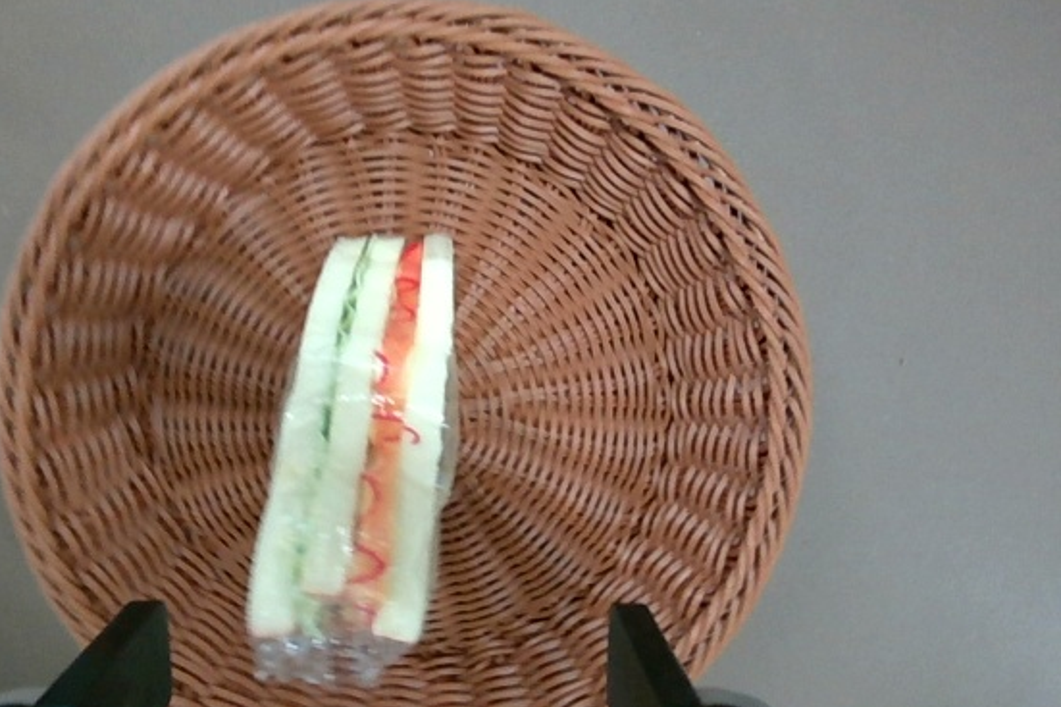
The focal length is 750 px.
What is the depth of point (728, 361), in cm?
28.2
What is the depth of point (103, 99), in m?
0.301
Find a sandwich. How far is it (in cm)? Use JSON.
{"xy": [361, 463], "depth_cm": 22.4}
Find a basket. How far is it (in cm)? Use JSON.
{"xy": [599, 288], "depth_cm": 30.2}
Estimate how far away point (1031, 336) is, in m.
0.320
